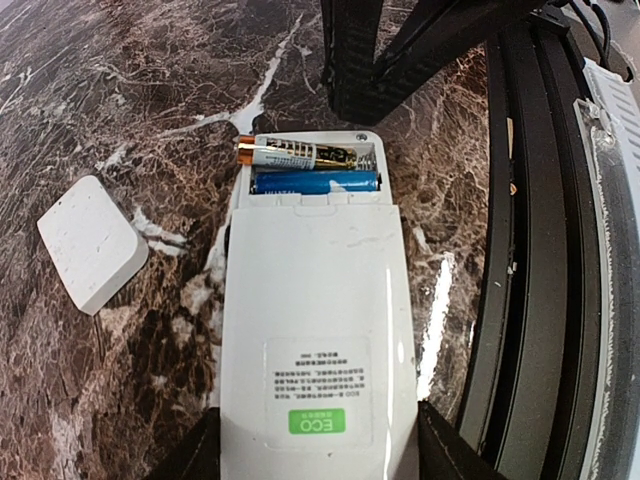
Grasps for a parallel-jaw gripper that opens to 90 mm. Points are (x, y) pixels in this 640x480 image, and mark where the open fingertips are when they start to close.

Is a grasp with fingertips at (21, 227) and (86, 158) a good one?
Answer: No

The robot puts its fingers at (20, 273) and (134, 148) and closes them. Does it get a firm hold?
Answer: Yes

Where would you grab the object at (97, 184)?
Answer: [[49, 287], [142, 194]]

